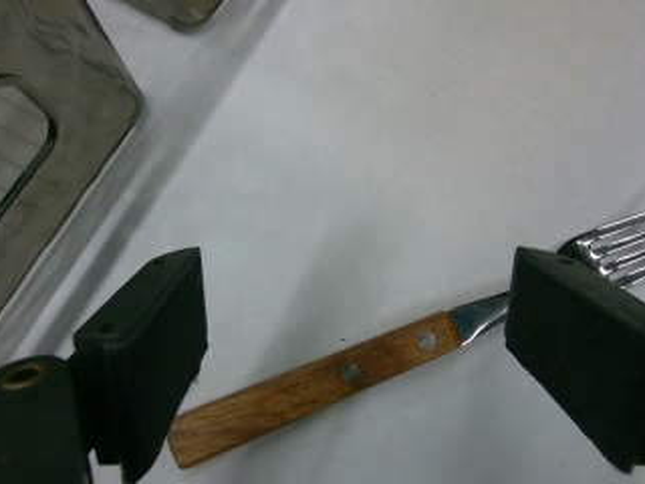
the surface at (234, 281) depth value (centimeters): 15.7
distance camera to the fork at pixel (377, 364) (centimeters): 14.1
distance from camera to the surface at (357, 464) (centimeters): 14.2
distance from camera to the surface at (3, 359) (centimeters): 14.7
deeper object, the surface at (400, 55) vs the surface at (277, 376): surface at (400, 55)
